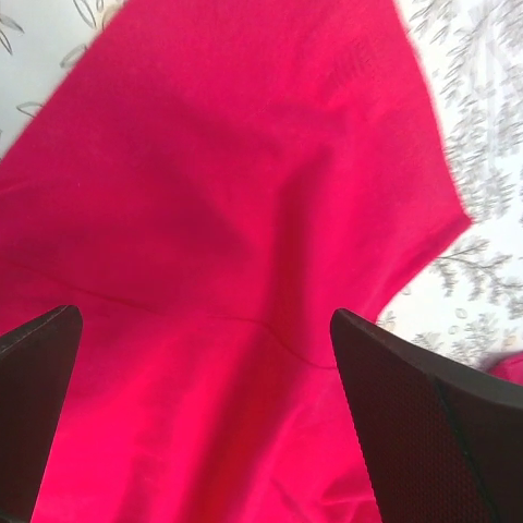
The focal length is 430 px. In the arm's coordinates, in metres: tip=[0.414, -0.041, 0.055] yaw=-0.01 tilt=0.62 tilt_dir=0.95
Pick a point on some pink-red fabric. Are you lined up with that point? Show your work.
Pink-red fabric: at (230, 179)
Going straight down, the gripper lands at: (170, 278)
Gap right in the image ~ 0.026 m
Gap up in the image ~ 0.040 m
Image right, in the arm's axes = (cos(yaw), sin(yaw)) = (cos(-0.01), sin(-0.01)) = (1.000, -0.010)
Image up, in the arm's axes = (-sin(yaw), cos(yaw)) = (0.010, 1.000)
Move = gap right * image right + gap up * image up = 0.026 * (1.000, -0.010) + 0.040 * (0.010, 1.000) = (0.026, 0.040) m
New position = tip + move = (0.414, -0.041) + (0.026, 0.040) = (0.440, -0.001) m
Distance to move = sqrt(0.026**2 + 0.040**2) = 0.048 m
Lined up (within 0.02 m)? 0.048 >= 0.02, so no
